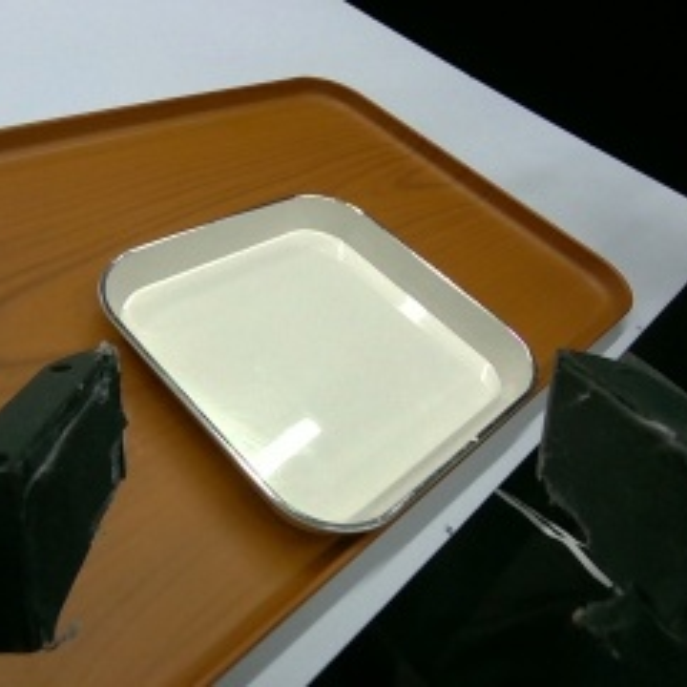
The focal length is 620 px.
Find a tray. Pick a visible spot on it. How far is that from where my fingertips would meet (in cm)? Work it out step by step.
Where the fingertips would meet: at (336, 385), depth ≈ 11.4 cm
Tray: at (347, 373), depth ≈ 26.8 cm
Ahead = object depth − fingertip depth = 26.8 − 11.4 = 15.4 cm
Right of the fingertips ≈ 1.8 cm
Down from the fingertips ≈ 0.5 cm
Distance = √(ahead² + right² + down²) = √(15.4² + 1.8² + 0.5²) = 15.5 cm
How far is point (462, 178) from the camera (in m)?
0.401
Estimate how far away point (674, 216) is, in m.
0.449
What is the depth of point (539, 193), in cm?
42.7
